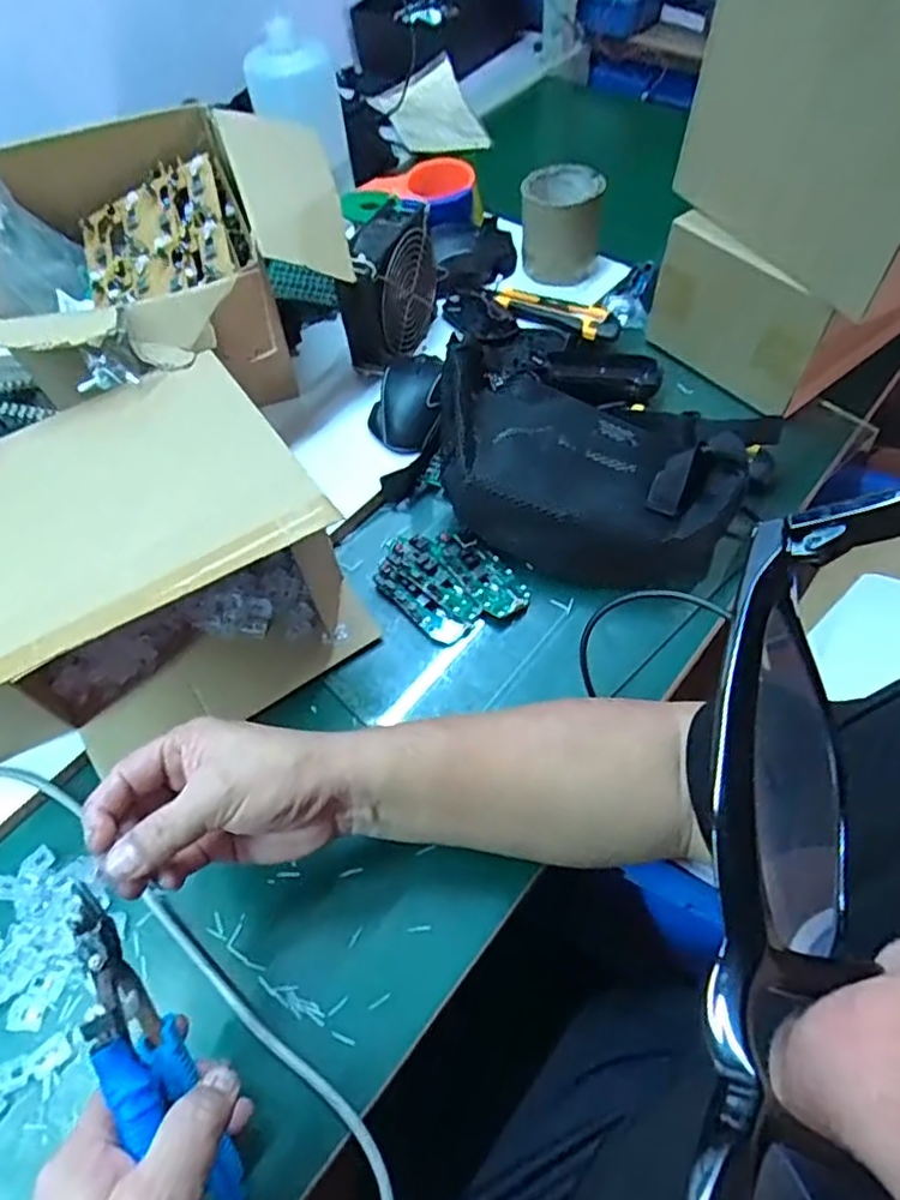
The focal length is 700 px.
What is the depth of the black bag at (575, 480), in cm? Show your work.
Edges: (440, 407), (739, 510)
Real size ≈ 25.8 cm
Apparent size = √((739 - 440)² + (510 - 407)²) = 316 px
Distance from the camera = focal length × real size / apparent size = 700 × 25.8 / 316 = 57.2 cm
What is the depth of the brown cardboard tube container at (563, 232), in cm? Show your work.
Edges: (564, 163), (564, 286)
Real size ≈ 13.2 cm
Apparent size = 286 - 163 = 123 px
Distance from the camera = focal length × real size / apparent size = 700 × 13.2 / 123 = 75.1 cm
